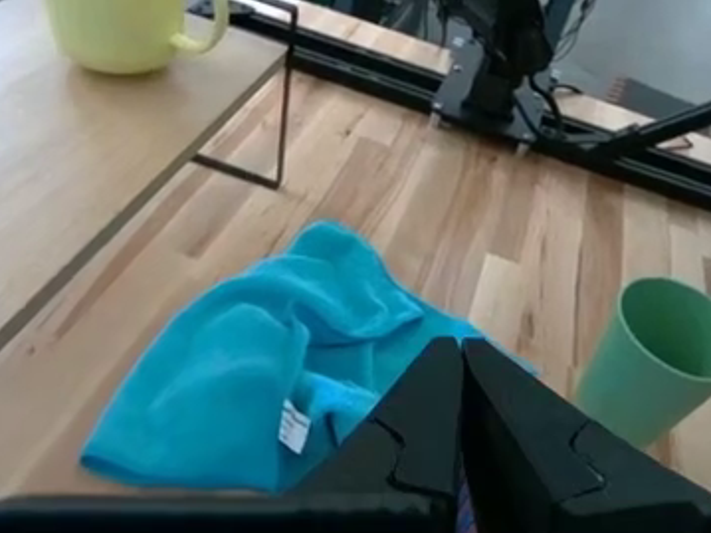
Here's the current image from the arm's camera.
[request] The mug @ (676, 321) vs the blue cloth @ (307, 331), closer to tool tip?
[reply] the blue cloth
